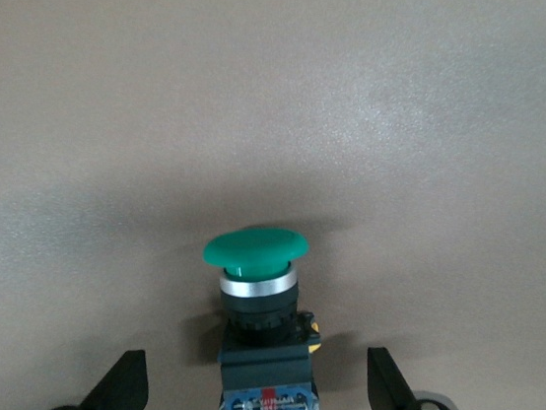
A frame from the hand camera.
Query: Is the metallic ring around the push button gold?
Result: No, it is silver.
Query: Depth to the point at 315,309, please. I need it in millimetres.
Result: 165 millimetres
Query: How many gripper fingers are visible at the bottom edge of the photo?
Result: Two gripper fingers.
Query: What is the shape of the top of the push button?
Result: It is a rounded, mushroom-like dome.
